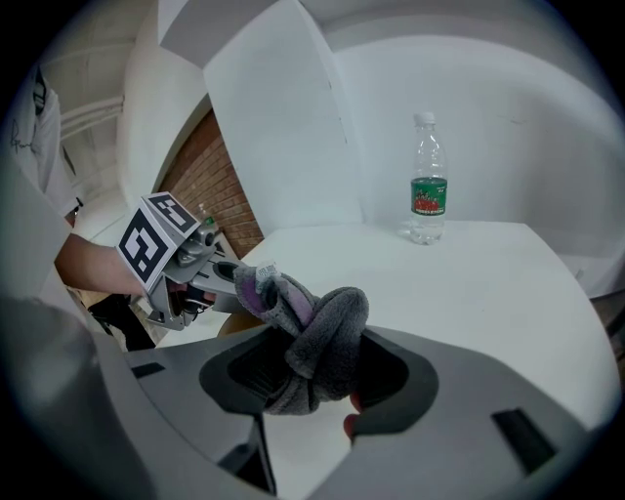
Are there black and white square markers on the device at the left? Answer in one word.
Yes

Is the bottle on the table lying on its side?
No, the bottle is standing upright.

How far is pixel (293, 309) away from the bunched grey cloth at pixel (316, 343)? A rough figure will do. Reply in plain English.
About 1 inch apart.

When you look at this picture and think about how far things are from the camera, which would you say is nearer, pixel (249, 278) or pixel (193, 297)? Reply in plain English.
Pixel (249, 278), it seems.

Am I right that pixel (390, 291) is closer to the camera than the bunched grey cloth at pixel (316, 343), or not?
No.

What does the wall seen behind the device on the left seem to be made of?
The wall seems to be made of brick.

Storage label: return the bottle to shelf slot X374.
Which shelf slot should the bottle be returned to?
Slot X374

